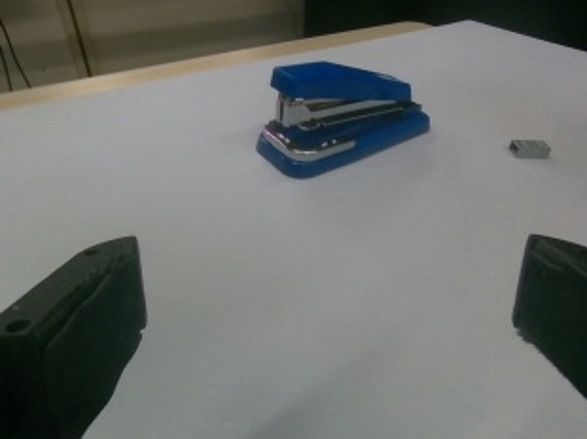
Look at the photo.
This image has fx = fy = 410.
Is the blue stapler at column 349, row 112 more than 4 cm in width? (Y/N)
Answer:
Y
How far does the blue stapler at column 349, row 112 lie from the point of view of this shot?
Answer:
approx. 11.1 in
